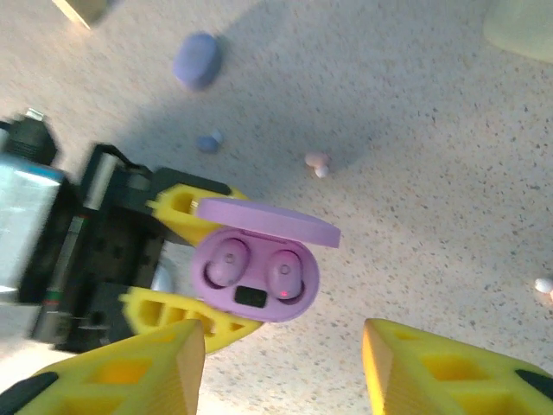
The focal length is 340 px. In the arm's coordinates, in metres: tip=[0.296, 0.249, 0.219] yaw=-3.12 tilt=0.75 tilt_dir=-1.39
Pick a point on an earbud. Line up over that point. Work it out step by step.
Earbud: pixel (285, 264)
Where the gripper would land: (317, 317)
Error right in the picture ≈ -0.005 m
Error up in the picture ≈ 0.026 m
Picture right, in the arm's axes = (cos(yaw), sin(yaw)) = (cos(-3.12), sin(-3.12)) = (-1.000, -0.022)
Picture up, in the arm's axes = (-sin(yaw), cos(yaw)) = (0.022, -1.000)
Move = error right × picture right + error up × picture up = -0.005 × (-1.000, -0.022) + 0.026 × (0.022, -1.000) = (0.006, -0.026) m
Goal = tip + move = (0.296, 0.249) + (0.006, -0.026) = (0.302, 0.223) m
Length of the move = √(0.006² + (-0.026)²) = 0.027 m
Lined up before the move (within 0.02 m)? 0.027 ≥ 0.02, so no
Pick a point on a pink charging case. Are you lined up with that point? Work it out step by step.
Pink charging case: pixel (270, 229)
Where the gripper would land: (317, 317)
Error right in the picture ≈ -0.006 m
Error up in the picture ≈ 0.034 m
Picture right, in the arm's axes = (cos(yaw), sin(yaw)) = (cos(-3.12), sin(-3.12)) = (-1.000, -0.022)
Picture up, in the arm's axes = (-sin(yaw), cos(yaw)) = (0.022, -1.000)
Move = error right × picture right + error up × picture up = -0.006 × (-1.000, -0.022) + 0.034 × (0.022, -1.000) = (0.007, -0.034) m
Goal = tip + move = (0.296, 0.249) + (0.007, -0.034) = (0.303, 0.215) m
Length of the move = √(0.007² + (-0.034)²) = 0.035 m
Lined up (within 0.02 m)? 0.035 ≥ 0.02, so no
